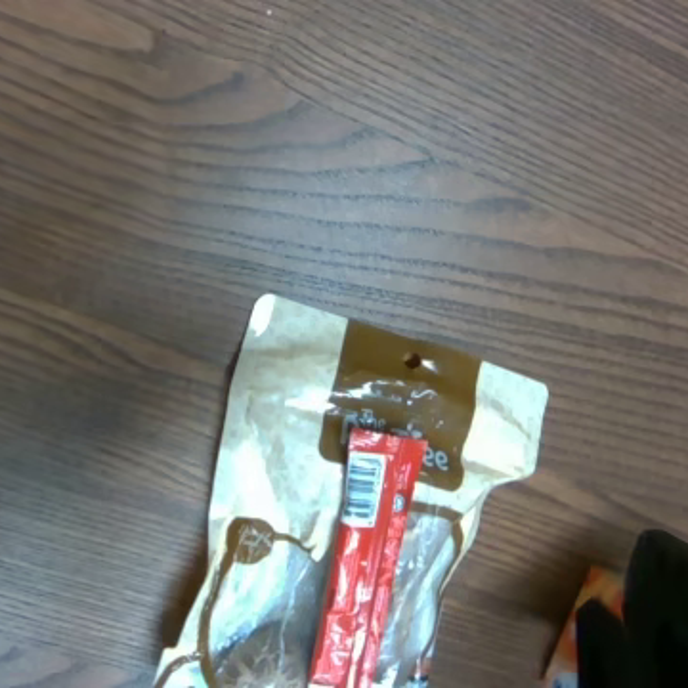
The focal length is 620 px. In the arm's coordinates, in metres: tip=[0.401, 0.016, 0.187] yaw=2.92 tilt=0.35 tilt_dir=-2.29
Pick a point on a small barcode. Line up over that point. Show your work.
Small barcode: pixel (364, 480)
Going straight down, the gripper lands at: (213, 356)
Offset right in the picture ≈ 0.061 m
Offset up in the picture ≈ -0.049 m
Picture right, in the arm's axes = (cos(yaw), sin(yaw)) = (cos(2.92), sin(2.92)) = (-0.976, 0.220)
Picture up, in the arm's axes = (-sin(yaw), cos(yaw)) = (-0.220, -0.976)
Move = offset right · picture right + offset up · picture up = 0.061 · (-0.976, 0.220) + (-0.049) · (-0.220, -0.976) = (-0.049, 0.061) m
Goal = tip + move = (0.401, 0.016) + (-0.049, 0.061) = (0.352, 0.077) m
Distance to move = √((-0.049)² + 0.061²) = 0.078 m
Already lined up (within 0.02 m)? 0.078 ≥ 0.02, so no
